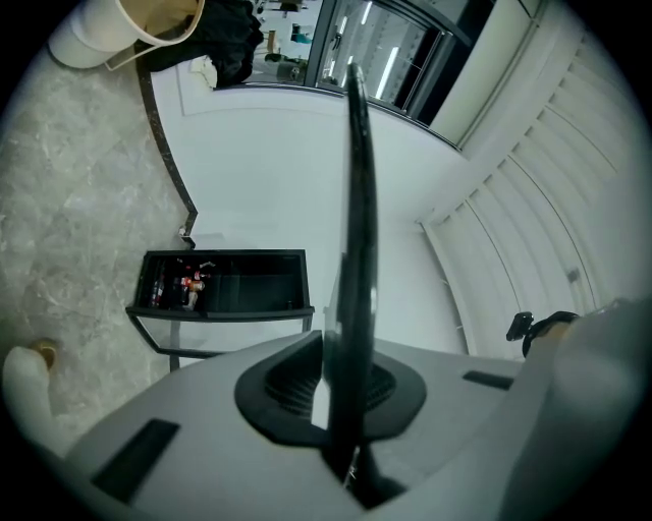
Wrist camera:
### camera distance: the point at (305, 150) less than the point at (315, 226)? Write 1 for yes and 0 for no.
1

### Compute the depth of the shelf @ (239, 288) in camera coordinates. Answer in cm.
About 99 cm from the camera.

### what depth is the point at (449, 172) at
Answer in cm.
I'd say 114 cm.

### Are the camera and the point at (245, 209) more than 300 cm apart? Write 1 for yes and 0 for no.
0

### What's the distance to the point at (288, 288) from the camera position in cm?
It's about 108 cm away.

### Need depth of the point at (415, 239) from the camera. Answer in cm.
The depth is 178 cm.

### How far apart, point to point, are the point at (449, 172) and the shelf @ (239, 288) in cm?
approx 209 cm

